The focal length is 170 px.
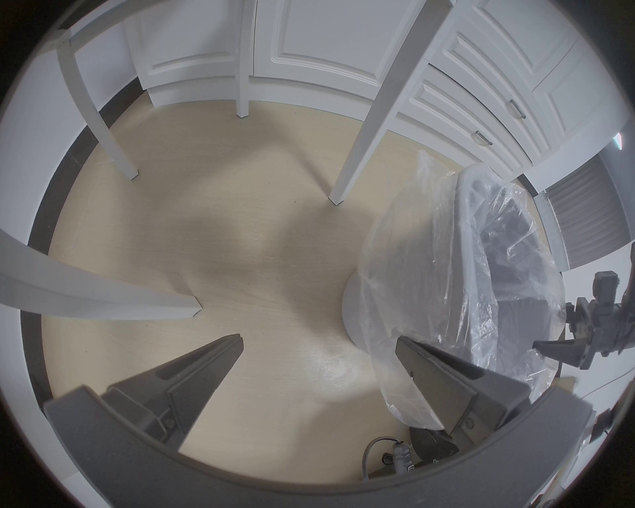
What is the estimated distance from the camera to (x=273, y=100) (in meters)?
0.412

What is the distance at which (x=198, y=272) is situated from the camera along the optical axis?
0.821ft

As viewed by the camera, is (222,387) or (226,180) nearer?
(222,387)

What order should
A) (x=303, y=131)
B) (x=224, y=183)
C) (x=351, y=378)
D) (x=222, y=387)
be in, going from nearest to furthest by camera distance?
(x=222, y=387), (x=351, y=378), (x=224, y=183), (x=303, y=131)

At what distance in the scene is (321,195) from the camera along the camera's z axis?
34.5cm

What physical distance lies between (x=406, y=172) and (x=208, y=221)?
1.707 ft

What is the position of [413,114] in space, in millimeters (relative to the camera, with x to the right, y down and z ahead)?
(309, -447, 409)

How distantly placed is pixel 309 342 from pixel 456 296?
241 mm

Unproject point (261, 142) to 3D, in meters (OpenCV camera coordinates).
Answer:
(-0.136, -0.271, 0.358)

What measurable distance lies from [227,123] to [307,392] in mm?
631

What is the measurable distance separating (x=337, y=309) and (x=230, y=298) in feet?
0.585

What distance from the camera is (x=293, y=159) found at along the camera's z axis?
1.181 ft

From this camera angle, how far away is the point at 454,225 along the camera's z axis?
71 mm

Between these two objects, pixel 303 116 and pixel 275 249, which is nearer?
pixel 275 249

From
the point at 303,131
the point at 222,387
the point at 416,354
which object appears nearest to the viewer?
the point at 416,354

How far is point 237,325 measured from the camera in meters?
0.241

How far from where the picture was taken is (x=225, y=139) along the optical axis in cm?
34.1

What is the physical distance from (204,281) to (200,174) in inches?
9.08

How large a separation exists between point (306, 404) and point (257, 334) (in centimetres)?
14.3

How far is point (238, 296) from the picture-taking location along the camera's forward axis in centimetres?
25.5

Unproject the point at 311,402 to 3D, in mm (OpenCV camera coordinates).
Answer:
(-10, 241, 225)

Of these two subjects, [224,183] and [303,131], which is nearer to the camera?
[224,183]

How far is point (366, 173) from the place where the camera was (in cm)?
39.7
